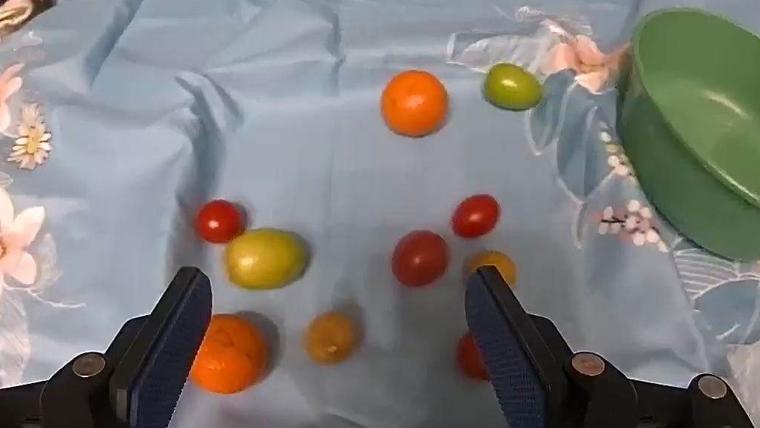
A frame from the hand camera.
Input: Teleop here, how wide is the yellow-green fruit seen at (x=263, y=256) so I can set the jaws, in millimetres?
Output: The real-world width of the yellow-green fruit seen at (x=263, y=256) is close to 46 millimetres.
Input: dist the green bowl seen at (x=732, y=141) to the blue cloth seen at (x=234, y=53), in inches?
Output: The 3D distance between the green bowl seen at (x=732, y=141) and the blue cloth seen at (x=234, y=53) comes to 16.8 inches.
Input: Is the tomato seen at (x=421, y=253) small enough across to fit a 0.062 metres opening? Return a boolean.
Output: True
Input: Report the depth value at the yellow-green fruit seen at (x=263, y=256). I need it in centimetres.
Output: From the lens, the yellow-green fruit seen at (x=263, y=256) is about 24.1 centimetres away.
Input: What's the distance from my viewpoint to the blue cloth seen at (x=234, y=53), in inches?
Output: The depth of the blue cloth seen at (x=234, y=53) is 14.3 inches.
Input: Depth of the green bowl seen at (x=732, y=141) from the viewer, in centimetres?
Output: The distance from the camera to the green bowl seen at (x=732, y=141) is 28.2 centimetres.
